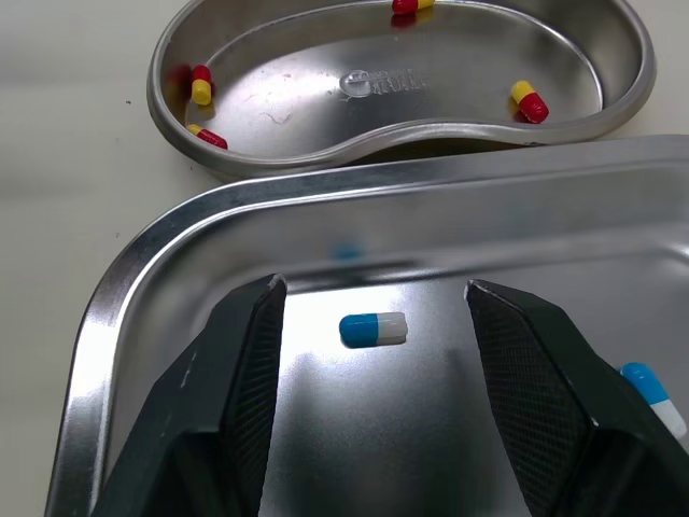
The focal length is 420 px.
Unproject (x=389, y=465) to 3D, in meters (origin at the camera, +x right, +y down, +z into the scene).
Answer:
(0.012, 0.055, 0.112)

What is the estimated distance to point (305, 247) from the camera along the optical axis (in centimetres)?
13.1

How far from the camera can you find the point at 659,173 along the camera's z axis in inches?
5.01

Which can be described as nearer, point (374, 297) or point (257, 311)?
point (257, 311)

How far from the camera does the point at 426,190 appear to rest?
0.398ft

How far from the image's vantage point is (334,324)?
0.130 meters

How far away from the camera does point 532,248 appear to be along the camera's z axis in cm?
14.0

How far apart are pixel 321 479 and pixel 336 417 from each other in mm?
16

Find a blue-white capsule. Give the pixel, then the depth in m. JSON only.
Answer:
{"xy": [375, 330], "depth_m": 0.126}

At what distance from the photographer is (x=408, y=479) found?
0.110 m

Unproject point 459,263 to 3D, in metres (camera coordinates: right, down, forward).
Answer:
(0.038, 0.001, 0.138)

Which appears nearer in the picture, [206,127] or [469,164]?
[469,164]

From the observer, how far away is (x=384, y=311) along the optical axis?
131 mm

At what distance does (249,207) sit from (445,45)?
0.453 ft

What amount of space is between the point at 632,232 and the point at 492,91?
0.272 feet

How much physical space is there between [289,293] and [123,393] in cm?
5.4

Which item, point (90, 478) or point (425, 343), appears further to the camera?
point (425, 343)

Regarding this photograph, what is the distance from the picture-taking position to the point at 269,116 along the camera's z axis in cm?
17.7
